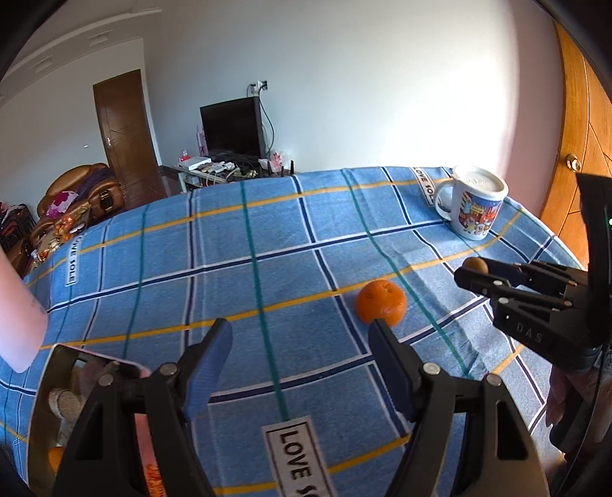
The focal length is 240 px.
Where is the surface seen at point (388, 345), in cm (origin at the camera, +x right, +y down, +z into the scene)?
(3.7, 3.5, 8.8)

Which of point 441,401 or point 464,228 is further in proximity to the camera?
point 464,228

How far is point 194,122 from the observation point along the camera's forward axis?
6.715ft

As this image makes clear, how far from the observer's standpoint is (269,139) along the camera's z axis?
1.485 m

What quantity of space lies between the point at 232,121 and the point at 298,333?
5.433 feet

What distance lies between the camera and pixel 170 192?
266.3 cm

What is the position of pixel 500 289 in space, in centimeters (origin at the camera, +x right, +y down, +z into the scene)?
(13.5, 1.9, 11.3)

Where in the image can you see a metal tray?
(46, 382)

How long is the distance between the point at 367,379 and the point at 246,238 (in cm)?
21.3

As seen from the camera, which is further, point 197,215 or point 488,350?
point 197,215

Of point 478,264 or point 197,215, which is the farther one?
point 197,215

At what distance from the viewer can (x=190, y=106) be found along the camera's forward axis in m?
1.957

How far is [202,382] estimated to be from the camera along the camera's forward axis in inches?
2.91

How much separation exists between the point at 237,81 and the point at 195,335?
6.221 ft

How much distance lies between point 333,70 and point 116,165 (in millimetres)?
3833

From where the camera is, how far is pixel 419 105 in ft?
2.558

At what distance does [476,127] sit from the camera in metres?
0.658

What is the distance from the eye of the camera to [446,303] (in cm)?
20.9
